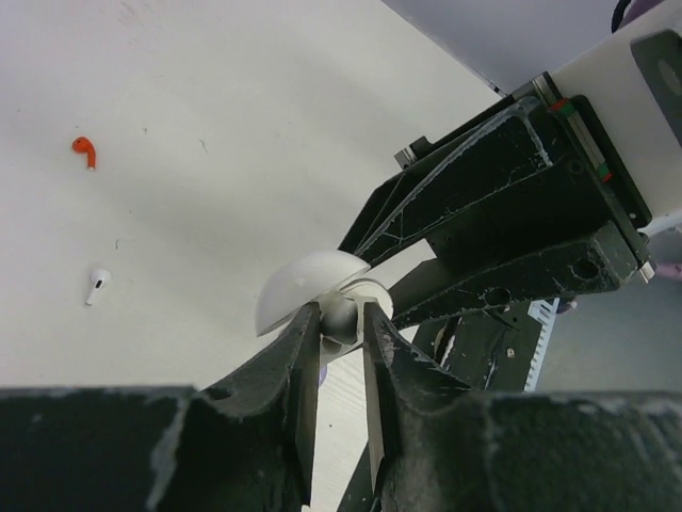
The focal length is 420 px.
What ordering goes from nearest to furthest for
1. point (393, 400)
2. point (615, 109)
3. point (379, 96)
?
1. point (393, 400)
2. point (615, 109)
3. point (379, 96)

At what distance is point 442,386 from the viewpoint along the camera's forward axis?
0.075 metres

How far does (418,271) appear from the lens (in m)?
0.205

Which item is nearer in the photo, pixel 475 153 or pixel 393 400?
pixel 393 400

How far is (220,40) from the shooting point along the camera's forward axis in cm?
49.0

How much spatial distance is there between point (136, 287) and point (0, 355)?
110 mm

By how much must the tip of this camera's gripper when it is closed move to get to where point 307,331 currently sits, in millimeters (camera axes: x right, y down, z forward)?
(-8, 1, -36)

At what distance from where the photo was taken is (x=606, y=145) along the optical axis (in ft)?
0.432

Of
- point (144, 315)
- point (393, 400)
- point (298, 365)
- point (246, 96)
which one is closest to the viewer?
point (393, 400)

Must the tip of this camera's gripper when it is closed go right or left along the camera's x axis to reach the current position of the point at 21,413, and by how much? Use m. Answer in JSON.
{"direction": "left", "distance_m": 0.024}

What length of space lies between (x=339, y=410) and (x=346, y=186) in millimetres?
250

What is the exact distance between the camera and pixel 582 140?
129mm

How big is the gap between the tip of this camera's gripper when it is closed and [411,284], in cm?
5.5

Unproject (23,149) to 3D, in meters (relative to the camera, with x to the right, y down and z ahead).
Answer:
(-0.298, -0.097, 0.378)

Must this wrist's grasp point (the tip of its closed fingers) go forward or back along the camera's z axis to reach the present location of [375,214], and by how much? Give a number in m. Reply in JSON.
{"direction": "forward", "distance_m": 0.052}

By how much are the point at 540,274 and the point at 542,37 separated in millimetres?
625

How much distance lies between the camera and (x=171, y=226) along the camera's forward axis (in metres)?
0.407

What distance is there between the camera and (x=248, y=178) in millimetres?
452

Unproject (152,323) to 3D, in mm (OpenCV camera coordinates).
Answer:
(-177, 62, 376)

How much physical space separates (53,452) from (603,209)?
0.484 ft

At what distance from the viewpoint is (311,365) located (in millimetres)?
115

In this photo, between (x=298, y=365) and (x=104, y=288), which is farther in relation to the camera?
(x=104, y=288)

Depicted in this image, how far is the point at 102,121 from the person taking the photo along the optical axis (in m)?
0.412

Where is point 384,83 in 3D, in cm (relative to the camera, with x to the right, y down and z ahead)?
(5.0, -23.3, 56.5)

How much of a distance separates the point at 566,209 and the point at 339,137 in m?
0.401

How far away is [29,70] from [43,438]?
1.655ft
